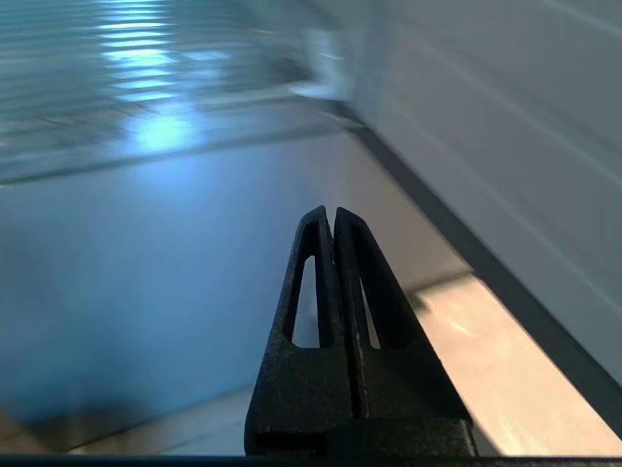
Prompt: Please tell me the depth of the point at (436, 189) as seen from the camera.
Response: 33.1 centimetres

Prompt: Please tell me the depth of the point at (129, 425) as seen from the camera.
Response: 89.3 centimetres

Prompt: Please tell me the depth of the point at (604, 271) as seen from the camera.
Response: 21.9 centimetres

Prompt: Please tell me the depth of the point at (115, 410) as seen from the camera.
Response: 82.3 centimetres

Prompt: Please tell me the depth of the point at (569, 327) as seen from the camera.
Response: 24.3 centimetres

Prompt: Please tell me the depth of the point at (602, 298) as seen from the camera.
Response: 22.2 centimetres

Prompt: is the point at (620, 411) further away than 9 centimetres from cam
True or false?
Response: True

